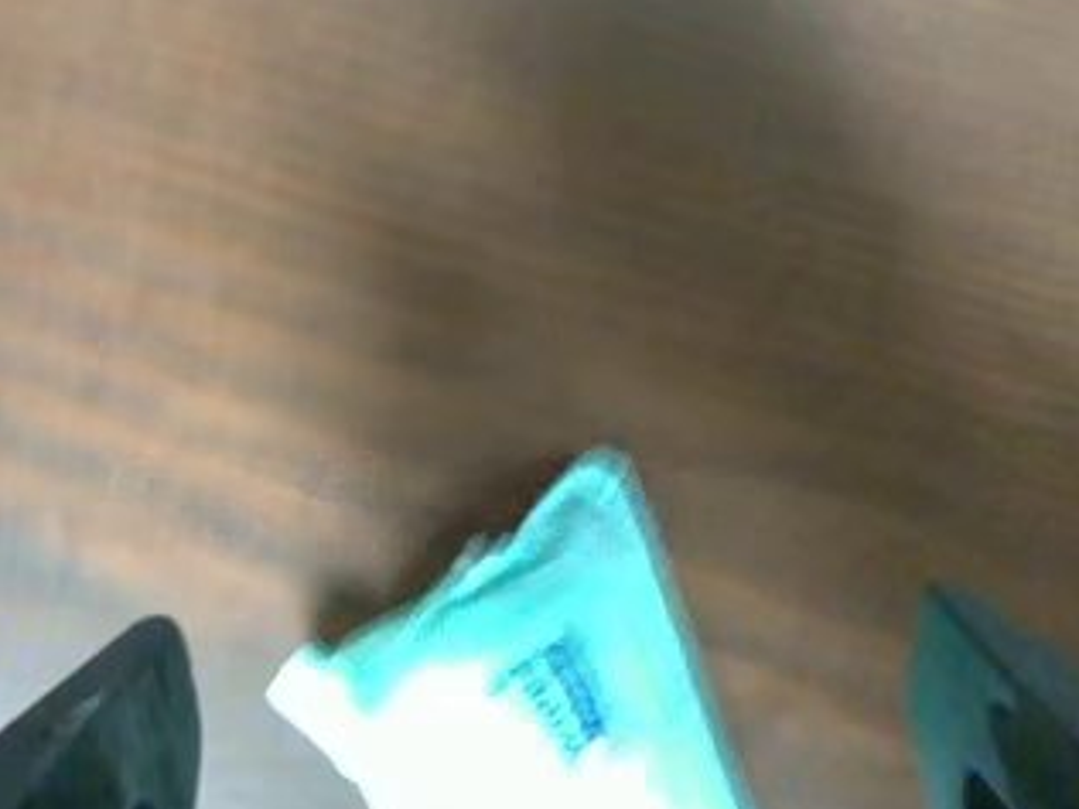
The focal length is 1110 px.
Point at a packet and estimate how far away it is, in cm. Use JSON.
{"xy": [510, 711], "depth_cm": 18.4}
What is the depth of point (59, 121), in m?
0.225
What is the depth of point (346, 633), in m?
0.213
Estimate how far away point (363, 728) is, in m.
0.185
